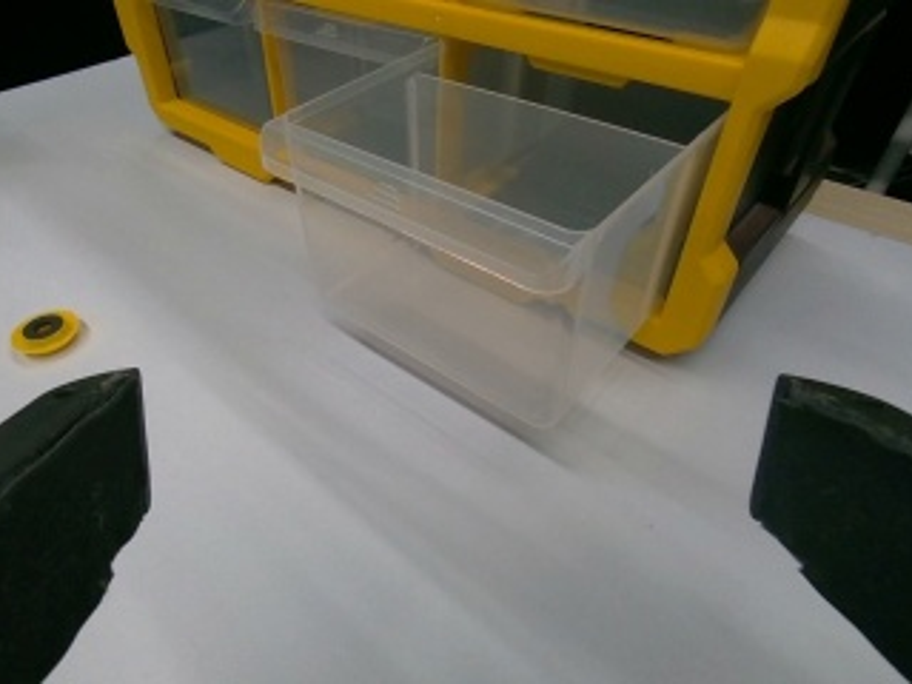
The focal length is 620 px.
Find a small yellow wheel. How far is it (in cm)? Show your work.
Location: (47, 334)
Edge pixels: (12, 333), (78, 333)
Size in the image = 78 - 12 = 66 px
Real size ≈ 3.1 cm
Distance from the camera = focal length × real size / size in the image = 620 × 3.1 / 66 = 29.1 cm
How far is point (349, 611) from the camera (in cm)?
18.6
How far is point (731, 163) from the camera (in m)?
0.198
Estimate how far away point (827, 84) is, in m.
0.226
